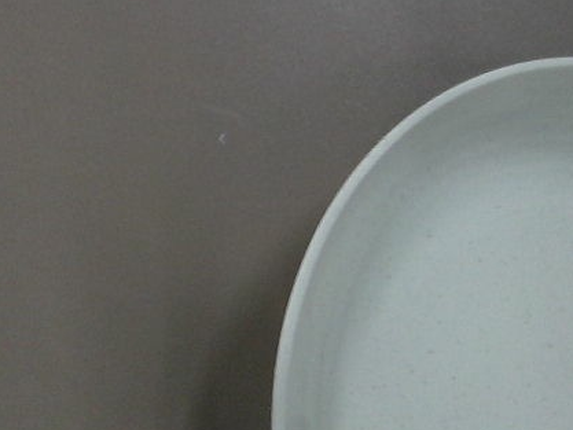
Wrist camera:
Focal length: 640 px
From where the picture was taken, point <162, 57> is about 7.1 inches away.
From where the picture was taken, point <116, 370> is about 6.5 inches away.
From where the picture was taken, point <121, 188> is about 6.8 inches away.
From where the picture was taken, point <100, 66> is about 6.9 inches away.
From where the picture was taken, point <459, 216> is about 7.8 inches away.
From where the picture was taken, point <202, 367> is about 6.8 inches away.
